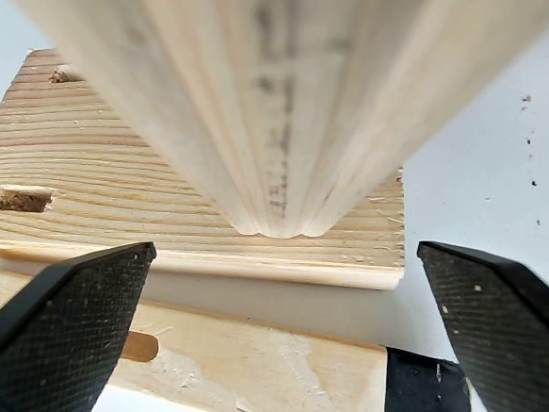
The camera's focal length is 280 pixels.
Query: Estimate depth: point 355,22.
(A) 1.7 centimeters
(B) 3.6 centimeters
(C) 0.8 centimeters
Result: B
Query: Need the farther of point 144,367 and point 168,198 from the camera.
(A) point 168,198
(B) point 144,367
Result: A
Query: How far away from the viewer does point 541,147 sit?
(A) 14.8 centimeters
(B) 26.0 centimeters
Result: A
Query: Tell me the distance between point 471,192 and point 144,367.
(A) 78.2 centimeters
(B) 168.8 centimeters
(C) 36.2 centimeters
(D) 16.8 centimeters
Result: D
